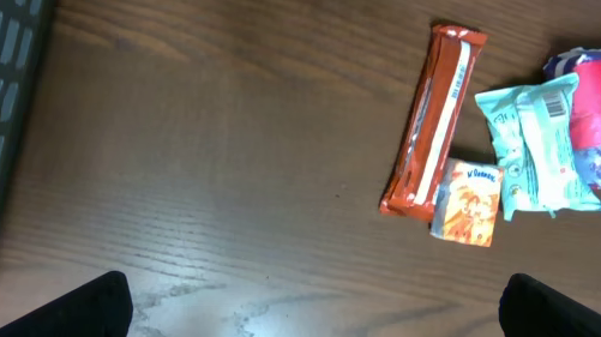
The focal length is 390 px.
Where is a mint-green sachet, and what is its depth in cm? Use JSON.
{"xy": [528, 109], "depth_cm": 34.3}
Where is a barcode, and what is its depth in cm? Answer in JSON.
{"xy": [552, 97], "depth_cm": 33.9}
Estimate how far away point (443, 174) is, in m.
0.348
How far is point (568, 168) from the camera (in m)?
0.330
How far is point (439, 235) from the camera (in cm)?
35.1
